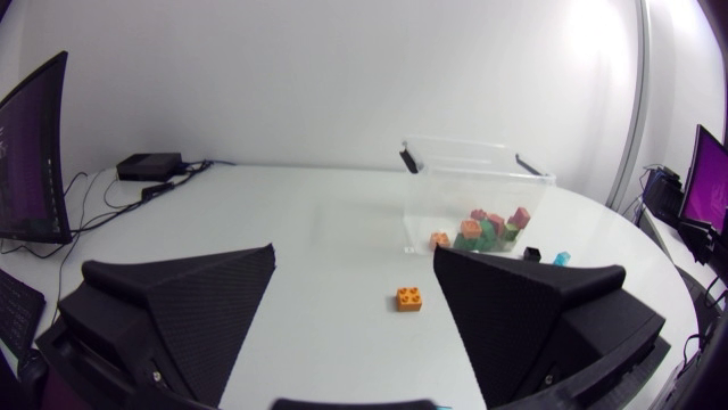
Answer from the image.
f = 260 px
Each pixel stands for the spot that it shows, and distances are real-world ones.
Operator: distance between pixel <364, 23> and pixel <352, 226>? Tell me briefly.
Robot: Best guess: 0.543 m.
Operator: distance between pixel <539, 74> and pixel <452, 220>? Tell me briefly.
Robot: Best guess: 0.714 m.
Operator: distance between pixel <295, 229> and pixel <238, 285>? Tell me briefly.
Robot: Best guess: 0.440 m.
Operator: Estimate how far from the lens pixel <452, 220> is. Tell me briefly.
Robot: Depth: 0.409 m.
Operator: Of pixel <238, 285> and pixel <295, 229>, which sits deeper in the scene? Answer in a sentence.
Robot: It would be pixel <295, 229>.
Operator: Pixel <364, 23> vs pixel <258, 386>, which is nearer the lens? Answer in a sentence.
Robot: Pixel <258, 386> is nearer the lens.
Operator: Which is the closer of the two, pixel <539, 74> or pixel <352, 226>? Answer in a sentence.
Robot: Pixel <352, 226> is the nearer one.
